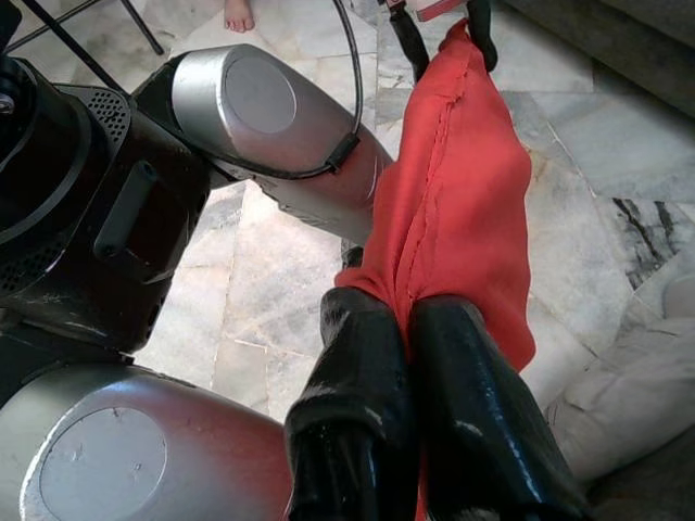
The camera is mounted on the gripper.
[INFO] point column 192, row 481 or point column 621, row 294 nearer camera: point column 192, row 481
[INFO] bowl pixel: no bowl in view
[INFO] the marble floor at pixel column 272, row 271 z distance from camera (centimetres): 97
